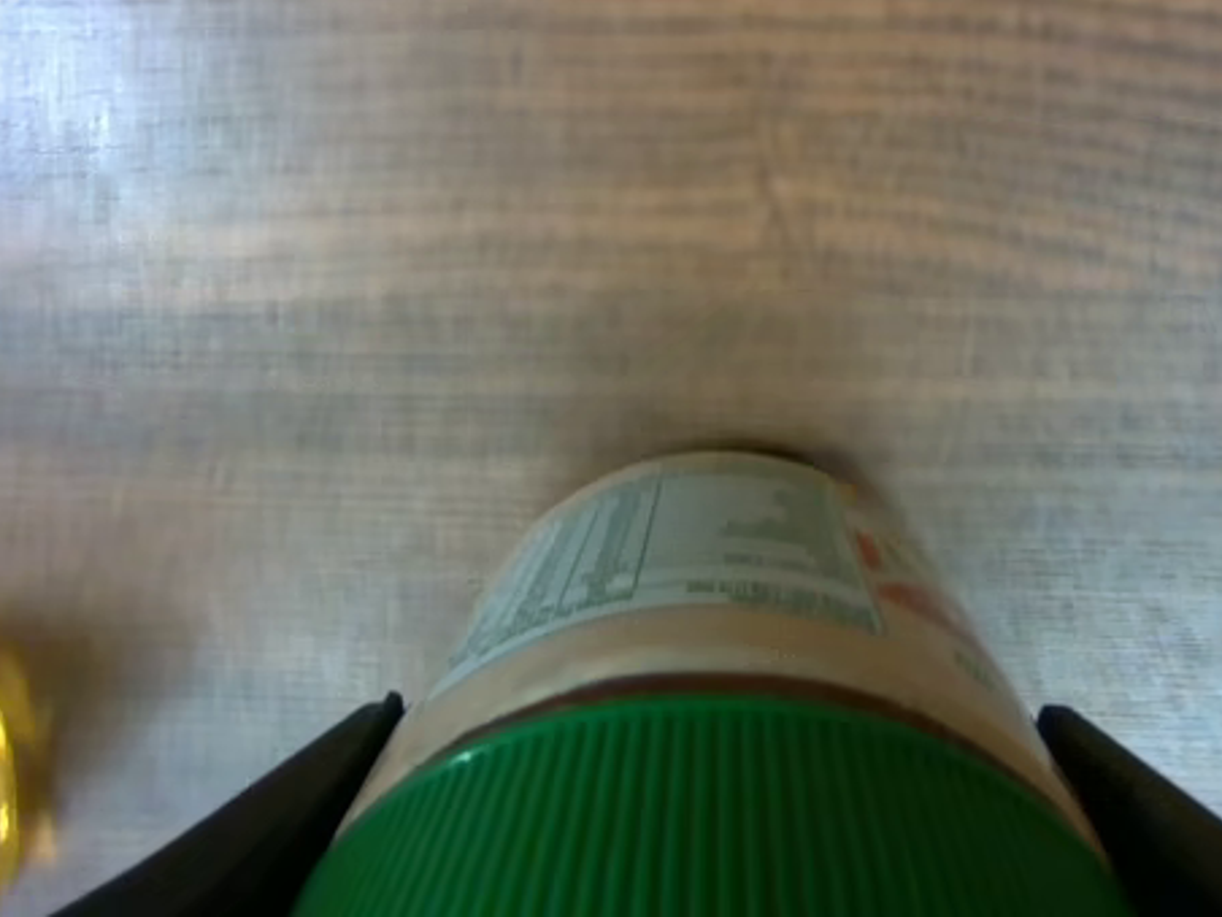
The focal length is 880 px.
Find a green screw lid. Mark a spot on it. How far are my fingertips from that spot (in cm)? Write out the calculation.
Where the fingertips would meet: at (716, 751), depth ≈ 9.5 cm
Green screw lid: at (669, 804), depth ≈ 5.6 cm
Forward = object depth − fingertip depth = 5.6 − 9.5 = -3.9 cm
Right of the fingertips ≈ -0.3 cm
Down from the fingertips ≈ -1.1 cm
Distance = √(forward² + right² + down²) = √((-3.9)² + (-0.3)² + (-1.1)²) = 4.1 cm
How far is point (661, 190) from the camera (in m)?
0.108
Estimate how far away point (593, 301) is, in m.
0.112
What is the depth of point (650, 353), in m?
0.114
